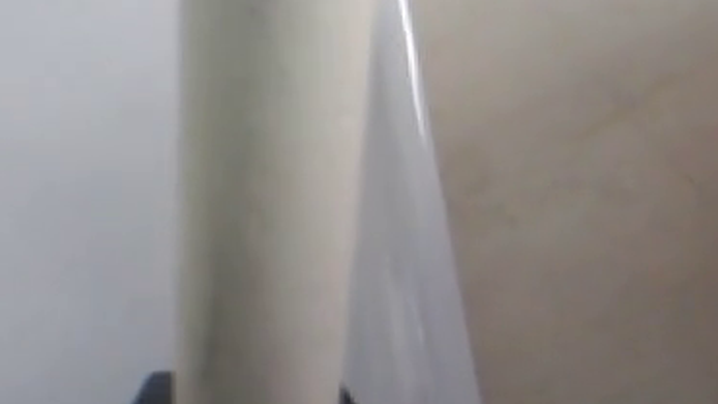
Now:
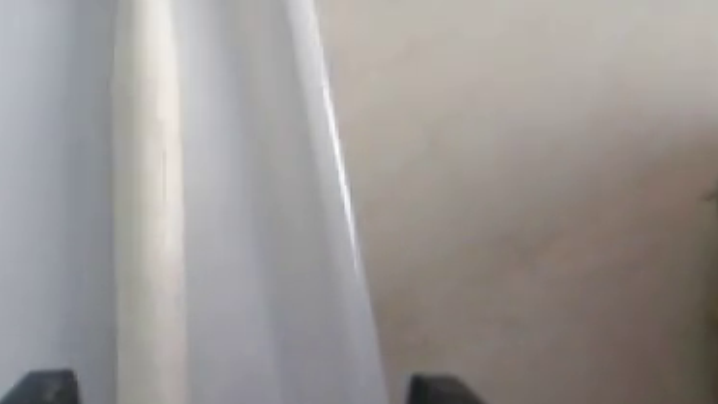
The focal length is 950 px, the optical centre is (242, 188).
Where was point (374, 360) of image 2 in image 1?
[436, 233]
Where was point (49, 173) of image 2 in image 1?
out of view
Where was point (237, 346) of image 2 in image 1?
hidden
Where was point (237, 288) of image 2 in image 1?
hidden
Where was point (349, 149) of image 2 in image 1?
out of view
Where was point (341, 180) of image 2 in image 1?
[400, 6]
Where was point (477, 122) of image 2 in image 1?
out of view
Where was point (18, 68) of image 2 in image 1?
out of view
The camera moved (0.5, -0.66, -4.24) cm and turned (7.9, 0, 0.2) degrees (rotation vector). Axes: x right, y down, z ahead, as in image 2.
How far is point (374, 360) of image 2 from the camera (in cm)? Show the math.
In image 1: (436, 233)
Lens distortion: small
Corrected for the turn = (436, 233) rotated by (-7.9, 0, -0.2) degrees = (440, 365)
Parallax in x = 440 - 374 = 66 px
Pixels from centre = 440 - 242 = 198 px
Depth = (focal length * move right - pixels from centre * move ahead) / parallax = (950 * 0.5 - 198 * (-4.24)) / 66 = (475 - (-839.52)) / 66 = 1314.52 / 66 = 19.9 cm
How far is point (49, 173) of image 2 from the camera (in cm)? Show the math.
In image 1: out of view, so can't triangulate
Depth by eye ~ 20.2 cm
